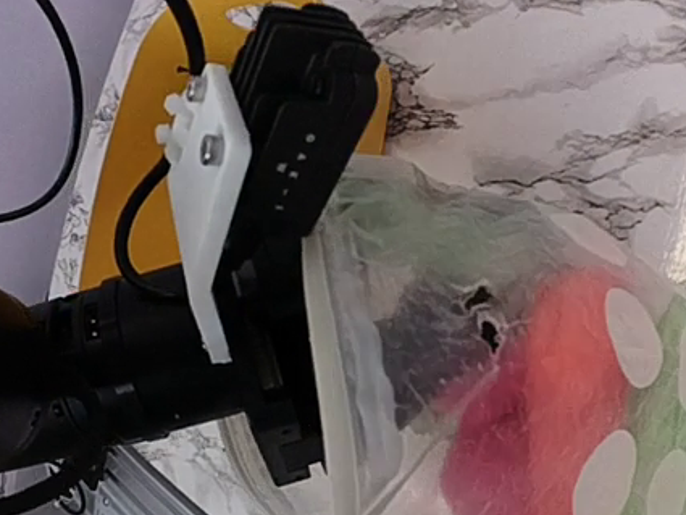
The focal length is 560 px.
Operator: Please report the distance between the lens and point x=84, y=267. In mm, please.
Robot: Approximately 431 mm.
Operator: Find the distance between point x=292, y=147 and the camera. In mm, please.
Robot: Approximately 116 mm.
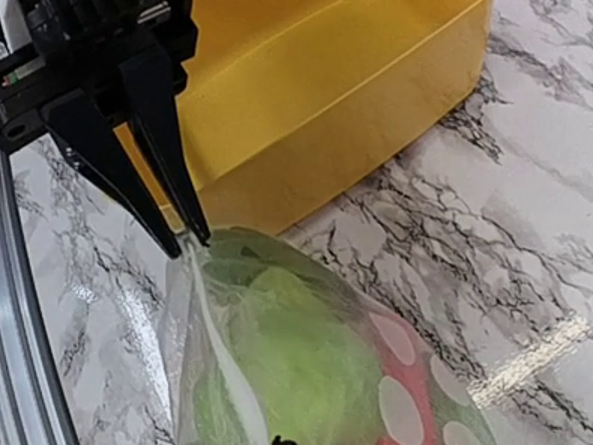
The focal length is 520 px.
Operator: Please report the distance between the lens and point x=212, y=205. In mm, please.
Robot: Approximately 293 mm.
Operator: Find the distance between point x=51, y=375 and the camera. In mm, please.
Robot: Approximately 380 mm.
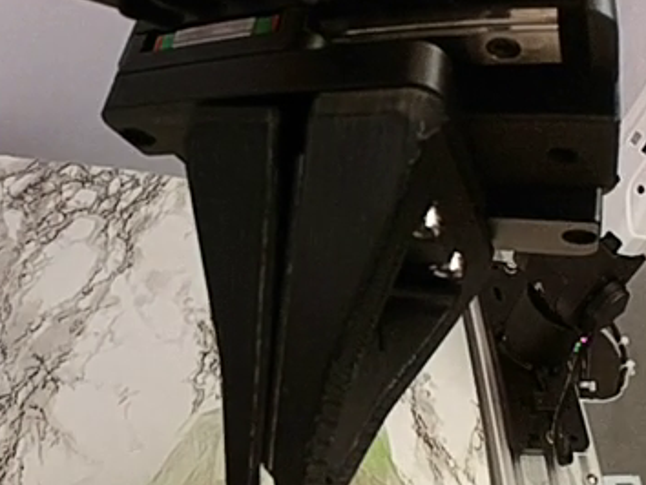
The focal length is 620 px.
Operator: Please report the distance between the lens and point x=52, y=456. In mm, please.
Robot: Approximately 355 mm.
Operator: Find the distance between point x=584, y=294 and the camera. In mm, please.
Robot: Approximately 395 mm.
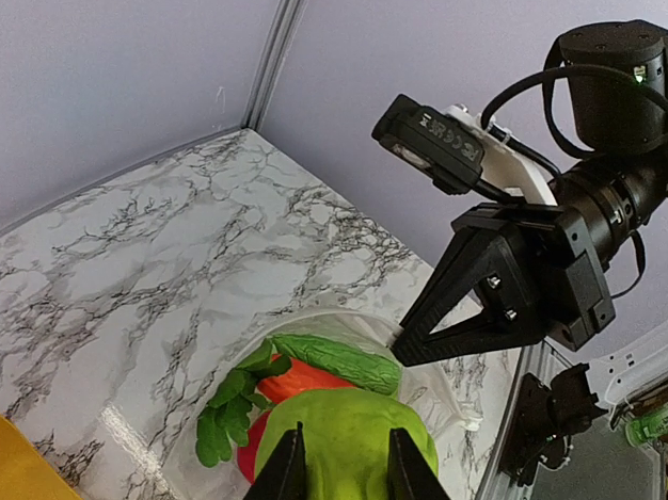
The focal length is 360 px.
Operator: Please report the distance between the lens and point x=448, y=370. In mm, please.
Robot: Approximately 497 mm.
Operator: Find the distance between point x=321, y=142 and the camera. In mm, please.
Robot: Approximately 696 mm.
